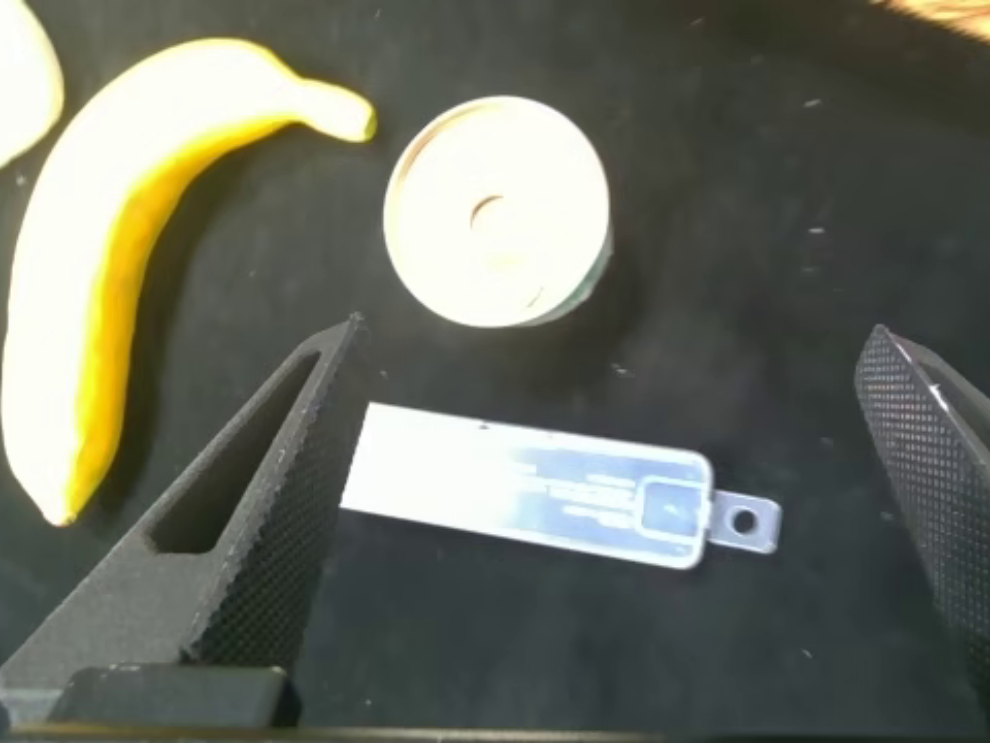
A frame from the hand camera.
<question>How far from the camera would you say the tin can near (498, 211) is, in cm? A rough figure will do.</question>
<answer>19 cm</answer>
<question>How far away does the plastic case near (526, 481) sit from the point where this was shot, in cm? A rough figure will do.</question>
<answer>21 cm</answer>
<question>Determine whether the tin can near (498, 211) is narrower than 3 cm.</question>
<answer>no</answer>
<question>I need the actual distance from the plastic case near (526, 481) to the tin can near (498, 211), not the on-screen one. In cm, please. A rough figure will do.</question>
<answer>8 cm</answer>
